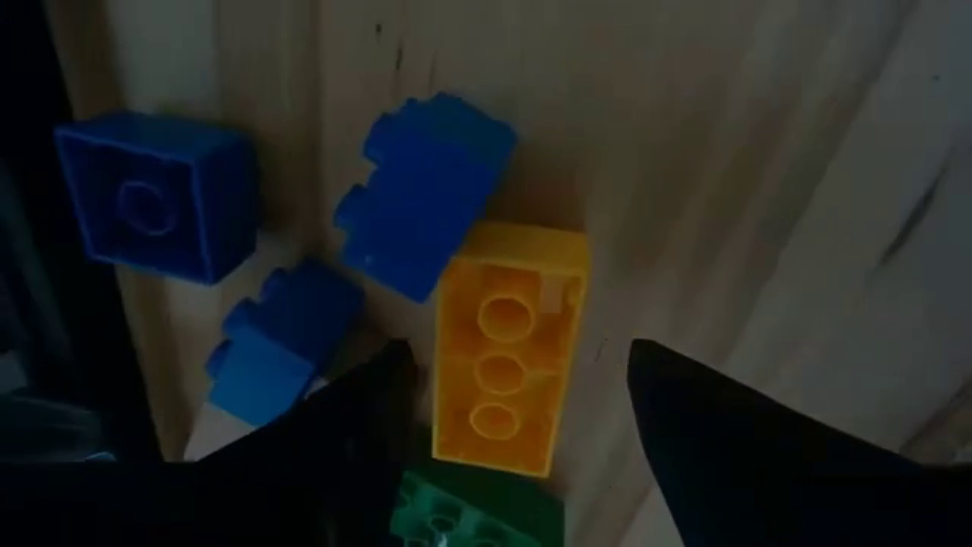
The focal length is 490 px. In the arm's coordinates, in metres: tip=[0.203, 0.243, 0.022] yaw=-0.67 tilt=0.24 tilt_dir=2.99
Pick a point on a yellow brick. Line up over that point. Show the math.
Yellow brick: pixel (506, 365)
Going straight down, the gripper lands at: (536, 356)
Error right in the image ≈ -0.008 m
Error up in the image ≈ -0.005 m
Image right, in the arm's axes = (cos(yaw), sin(yaw)) = (cos(-0.67), sin(-0.67)) = (0.784, -0.621)
Image up, in the arm's axes = (-sin(yaw), cos(yaw)) = (0.621, 0.784)
Move = error right * image right + error up * image up = -0.008 * (0.784, -0.621) + (-0.005) * (0.621, 0.784) = (-0.009, 0.001) m
Goal = tip + move = (0.203, 0.243) + (-0.009, 0.001) = (0.194, 0.244) m
Distance to move = sqrt((-0.009)^2 + 0.001^2) = 0.009 m
Lined up before moving (within 0.02 m)? 0.009 < 0.02, so yes
